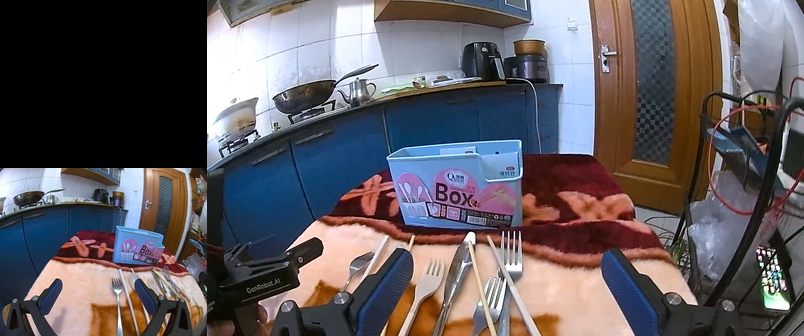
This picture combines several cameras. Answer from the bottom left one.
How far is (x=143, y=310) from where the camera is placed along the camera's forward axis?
132 millimetres

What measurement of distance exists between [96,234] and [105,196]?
3.227 feet

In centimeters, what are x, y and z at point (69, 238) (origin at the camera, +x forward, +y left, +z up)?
(73.1, 30.5, 12.3)

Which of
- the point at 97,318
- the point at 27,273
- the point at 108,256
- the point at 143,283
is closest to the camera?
the point at 143,283

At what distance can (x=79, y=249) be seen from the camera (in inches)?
12.77

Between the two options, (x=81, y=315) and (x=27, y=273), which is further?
(x=27, y=273)

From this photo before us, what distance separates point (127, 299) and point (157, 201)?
1551 mm

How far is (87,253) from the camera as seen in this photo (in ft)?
1.009

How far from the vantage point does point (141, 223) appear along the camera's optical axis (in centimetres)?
137.1

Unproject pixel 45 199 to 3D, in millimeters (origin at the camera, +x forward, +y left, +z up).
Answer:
(710, 680, 631)

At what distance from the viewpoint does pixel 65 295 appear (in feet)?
0.493

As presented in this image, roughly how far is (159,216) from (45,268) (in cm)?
159.6

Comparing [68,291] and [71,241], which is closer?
[68,291]

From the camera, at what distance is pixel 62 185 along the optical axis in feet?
2.666

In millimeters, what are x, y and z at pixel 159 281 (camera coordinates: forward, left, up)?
(203, -166, -84)

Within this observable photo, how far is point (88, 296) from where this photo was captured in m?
0.159

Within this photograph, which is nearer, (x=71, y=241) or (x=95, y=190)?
(x=71, y=241)

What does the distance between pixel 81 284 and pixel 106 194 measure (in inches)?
53.11

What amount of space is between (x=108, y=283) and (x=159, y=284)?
0.492 ft

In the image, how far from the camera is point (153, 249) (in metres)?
0.255

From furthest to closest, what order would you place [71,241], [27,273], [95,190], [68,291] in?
[95,190] > [27,273] > [71,241] > [68,291]

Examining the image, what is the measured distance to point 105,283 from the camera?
0.642 feet

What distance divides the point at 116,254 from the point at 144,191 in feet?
4.937
